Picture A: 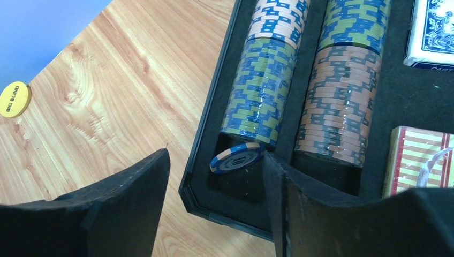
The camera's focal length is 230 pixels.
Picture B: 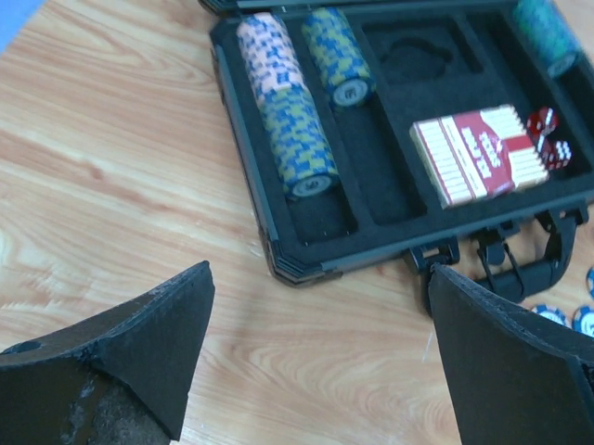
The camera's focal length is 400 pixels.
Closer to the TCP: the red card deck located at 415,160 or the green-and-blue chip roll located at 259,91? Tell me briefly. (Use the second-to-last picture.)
Closest is the green-and-blue chip roll.

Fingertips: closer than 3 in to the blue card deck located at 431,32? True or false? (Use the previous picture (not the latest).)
False.

